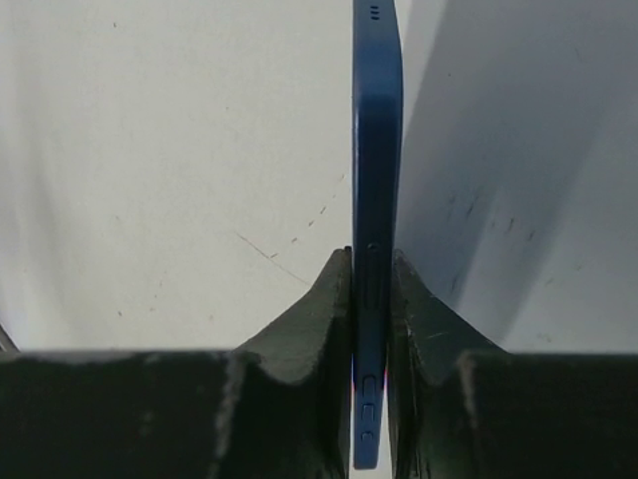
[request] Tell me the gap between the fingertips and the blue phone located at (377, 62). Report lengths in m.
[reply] The blue phone located at (377, 62) lies roughly 0.077 meters from the fingertips.
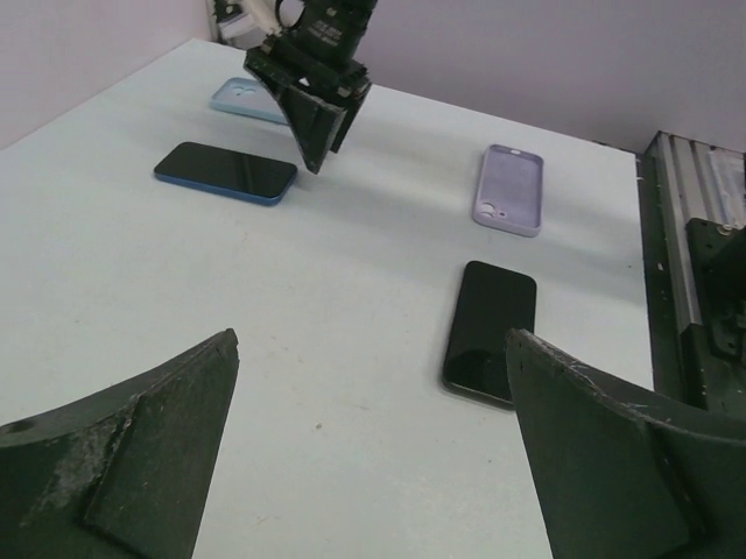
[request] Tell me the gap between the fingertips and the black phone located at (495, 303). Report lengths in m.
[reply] The black phone located at (495, 303) lies roughly 0.288 meters from the fingertips.
